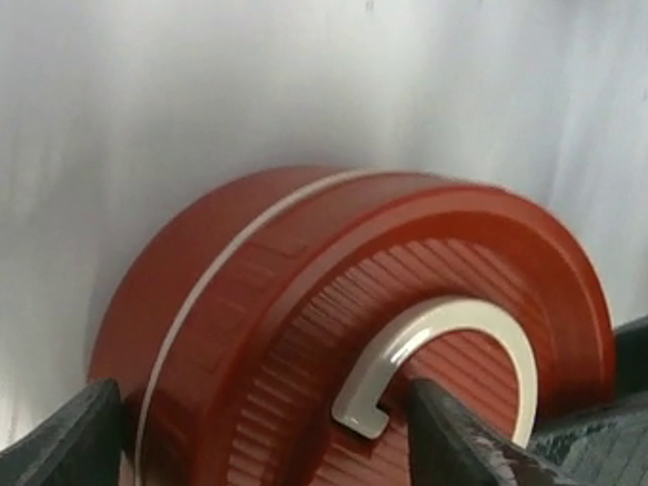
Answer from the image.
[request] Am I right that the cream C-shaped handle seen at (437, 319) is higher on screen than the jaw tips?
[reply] Yep.
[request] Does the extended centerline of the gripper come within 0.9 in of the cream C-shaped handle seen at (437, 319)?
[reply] Nope
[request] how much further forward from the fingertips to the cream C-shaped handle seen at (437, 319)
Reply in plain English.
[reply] 0.3 in along the approach axis.
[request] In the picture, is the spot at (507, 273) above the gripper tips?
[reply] Yep.
